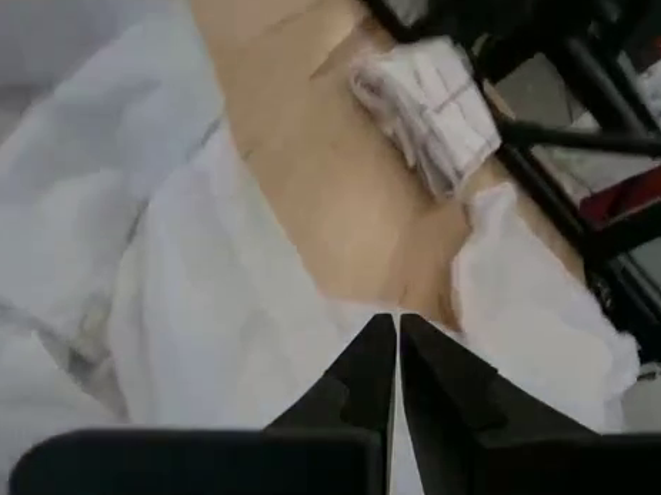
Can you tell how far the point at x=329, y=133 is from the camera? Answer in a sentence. The point at x=329, y=133 sits about 36.0 cm away.
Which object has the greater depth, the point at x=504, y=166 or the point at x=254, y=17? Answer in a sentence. It's the point at x=504, y=166.
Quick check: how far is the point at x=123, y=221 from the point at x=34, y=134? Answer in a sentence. The distance is about 4.0 cm.
